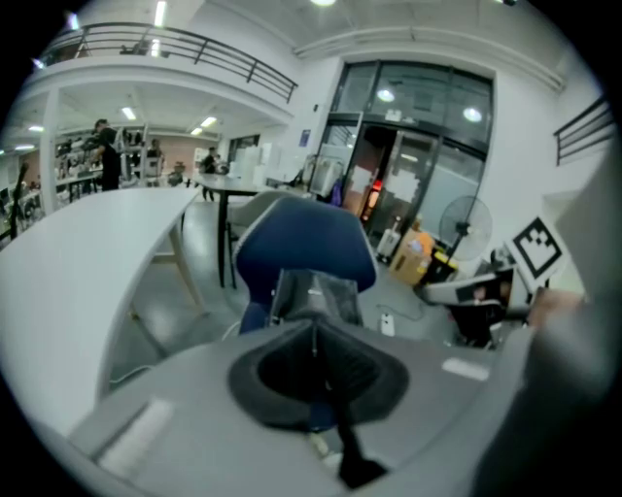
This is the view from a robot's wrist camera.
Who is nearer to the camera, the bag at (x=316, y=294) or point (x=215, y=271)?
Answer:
bag at (x=316, y=294)
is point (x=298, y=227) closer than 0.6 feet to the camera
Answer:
no
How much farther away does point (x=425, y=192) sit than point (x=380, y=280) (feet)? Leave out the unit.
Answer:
1.3
